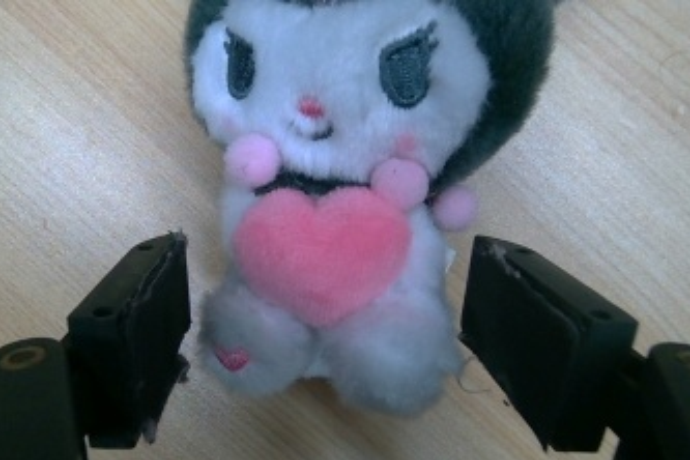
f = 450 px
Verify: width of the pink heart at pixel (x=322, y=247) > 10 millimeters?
yes
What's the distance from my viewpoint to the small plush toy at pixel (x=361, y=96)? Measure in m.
0.077 meters
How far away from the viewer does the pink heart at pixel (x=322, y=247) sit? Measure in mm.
77 millimeters
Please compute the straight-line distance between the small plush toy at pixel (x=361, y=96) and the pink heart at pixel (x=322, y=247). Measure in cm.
2.7 centimeters
